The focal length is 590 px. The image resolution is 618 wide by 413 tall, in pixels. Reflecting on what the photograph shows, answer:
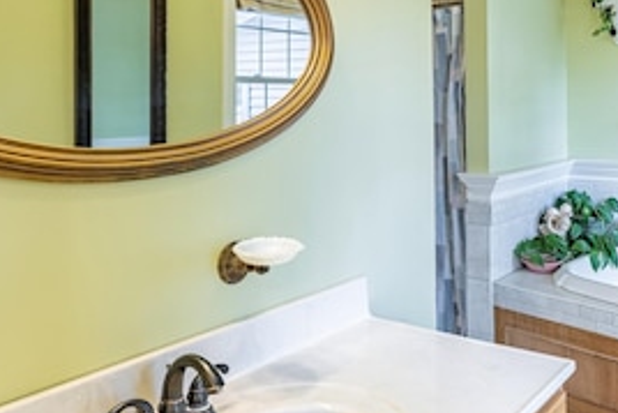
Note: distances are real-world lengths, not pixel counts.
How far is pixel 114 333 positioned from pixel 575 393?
82.9 inches

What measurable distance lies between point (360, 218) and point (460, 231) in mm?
1414

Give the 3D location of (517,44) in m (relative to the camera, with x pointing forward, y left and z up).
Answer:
(2.73, -1.03, 0.80)

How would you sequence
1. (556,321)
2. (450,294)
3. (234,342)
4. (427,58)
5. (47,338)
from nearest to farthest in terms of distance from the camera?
(47,338), (234,342), (427,58), (556,321), (450,294)

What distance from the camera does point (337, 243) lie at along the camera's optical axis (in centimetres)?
158

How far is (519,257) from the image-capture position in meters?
2.83

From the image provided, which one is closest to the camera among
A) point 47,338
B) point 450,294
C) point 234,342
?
point 47,338

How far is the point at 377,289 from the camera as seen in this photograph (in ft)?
5.53

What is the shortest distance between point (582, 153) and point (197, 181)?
101 inches

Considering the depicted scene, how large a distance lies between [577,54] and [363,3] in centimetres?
208

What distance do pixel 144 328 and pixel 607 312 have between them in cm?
190

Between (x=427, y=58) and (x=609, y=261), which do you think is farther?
(x=609, y=261)

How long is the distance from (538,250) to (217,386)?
2057mm

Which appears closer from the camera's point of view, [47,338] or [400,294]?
[47,338]

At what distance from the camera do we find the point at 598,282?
248 centimetres

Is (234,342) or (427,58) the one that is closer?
(234,342)

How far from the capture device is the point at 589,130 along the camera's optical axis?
3088 mm

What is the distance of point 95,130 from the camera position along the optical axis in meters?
1.16

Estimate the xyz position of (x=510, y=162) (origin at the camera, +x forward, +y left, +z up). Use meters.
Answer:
(2.75, -0.99, 0.21)

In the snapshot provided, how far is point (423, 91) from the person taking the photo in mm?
1748

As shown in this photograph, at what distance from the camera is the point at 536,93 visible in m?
2.89

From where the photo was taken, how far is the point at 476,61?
2.60 metres

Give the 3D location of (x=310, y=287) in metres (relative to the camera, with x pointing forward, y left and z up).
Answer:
(1.53, -0.02, -0.19)
